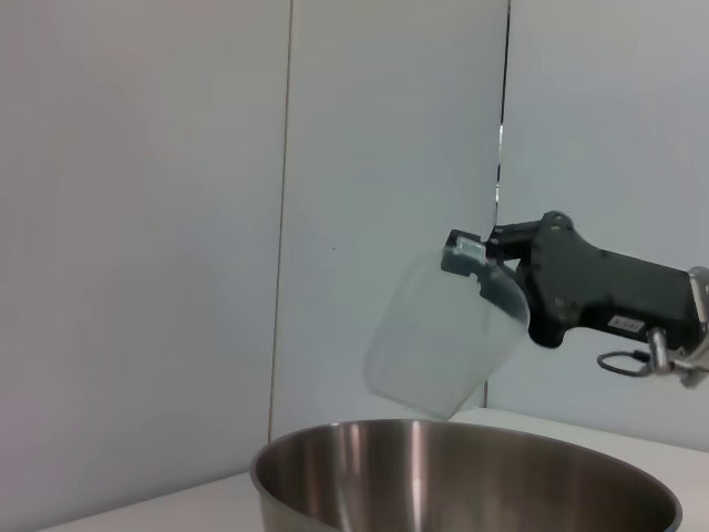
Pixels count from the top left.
Which one is less deep in the scene, the bowl at (x=465, y=470) or point (x=393, y=49)?
Answer: the bowl at (x=465, y=470)
farther from camera: point (x=523, y=58) than point (x=263, y=175)? Answer yes or no.
Answer: yes
Estimate the true distance between point (x=146, y=300) and point (x=263, y=175). Use cm.
Answer: 17.0 cm
Roughly how far is the bowl at (x=465, y=470) from point (x=623, y=306) in the actual scene, in cm?
Answer: 15.7 cm
From the camera's point of view, which is nearer: point (x=387, y=173) or point (x=146, y=300)?
Answer: point (x=146, y=300)
Tell me the distance from the viewpoint to point (x=623, y=306). Use cm.
Answer: 41.2 cm
Guess how far point (x=82, y=450) is from the lens. Use cm.
Answer: 52.6 cm
Let me check the distance from point (x=523, y=58) to point (x=82, y=450). Use cm.
Answer: 80.7 cm
